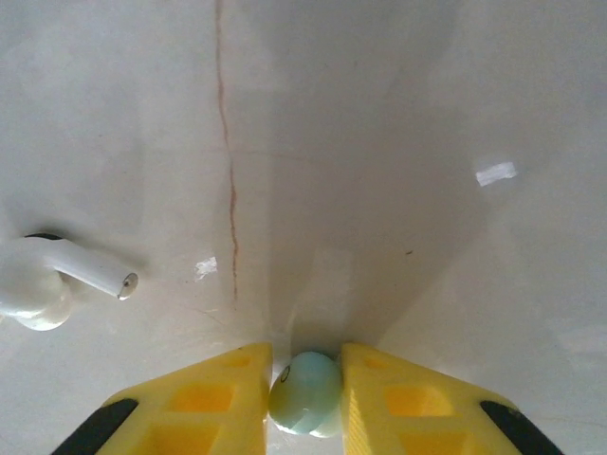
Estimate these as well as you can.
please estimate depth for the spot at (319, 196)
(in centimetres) ~6.9 cm
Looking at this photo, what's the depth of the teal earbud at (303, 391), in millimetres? ~82 mm
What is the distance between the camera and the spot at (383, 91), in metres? ~0.058 m
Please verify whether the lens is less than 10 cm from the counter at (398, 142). yes
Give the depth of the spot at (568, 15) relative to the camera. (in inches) ~2.0 in
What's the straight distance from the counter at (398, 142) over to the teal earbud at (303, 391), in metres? ~0.057 m
